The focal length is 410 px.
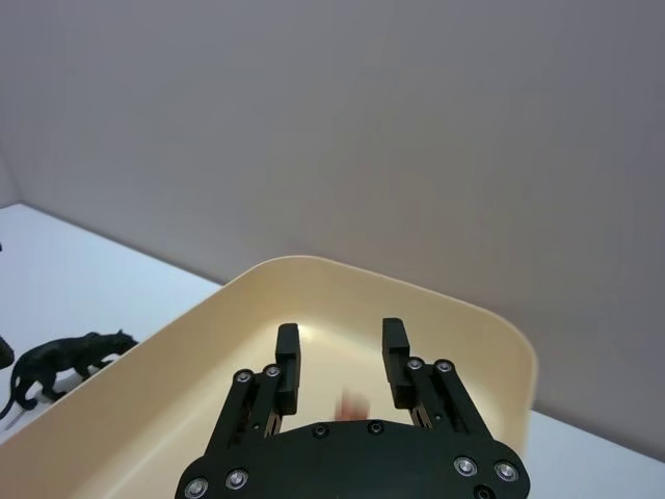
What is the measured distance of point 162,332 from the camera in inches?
11.86

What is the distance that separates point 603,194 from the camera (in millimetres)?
242

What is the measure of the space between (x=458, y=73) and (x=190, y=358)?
0.285m

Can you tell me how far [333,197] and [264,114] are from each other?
89 millimetres

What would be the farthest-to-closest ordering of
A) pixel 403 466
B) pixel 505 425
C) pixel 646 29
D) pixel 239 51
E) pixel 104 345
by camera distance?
pixel 104 345 > pixel 239 51 > pixel 505 425 > pixel 646 29 > pixel 403 466

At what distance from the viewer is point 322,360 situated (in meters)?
0.375

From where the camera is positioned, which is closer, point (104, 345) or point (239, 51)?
point (239, 51)

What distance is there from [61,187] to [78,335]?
25.3 centimetres

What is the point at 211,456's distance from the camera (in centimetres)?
10.6

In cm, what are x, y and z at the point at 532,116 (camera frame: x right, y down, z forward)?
(12.0, -7.9, 24.2)

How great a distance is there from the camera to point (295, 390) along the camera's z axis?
0.145 metres

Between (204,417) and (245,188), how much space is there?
207 mm

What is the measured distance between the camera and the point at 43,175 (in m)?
0.579

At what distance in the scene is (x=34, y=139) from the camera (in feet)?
1.788

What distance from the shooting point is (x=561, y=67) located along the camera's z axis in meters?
0.224

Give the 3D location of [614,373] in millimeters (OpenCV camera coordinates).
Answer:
(203, 89, 290)

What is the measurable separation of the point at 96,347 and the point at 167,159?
202mm

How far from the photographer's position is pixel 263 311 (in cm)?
38.9

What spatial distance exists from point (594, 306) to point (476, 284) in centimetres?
7.9

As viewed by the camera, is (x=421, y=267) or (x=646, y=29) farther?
(x=421, y=267)

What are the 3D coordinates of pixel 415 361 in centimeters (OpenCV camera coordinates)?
(3.1, 4.1, 15.1)

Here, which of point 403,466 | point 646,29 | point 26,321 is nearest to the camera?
point 403,466

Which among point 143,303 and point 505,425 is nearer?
point 505,425
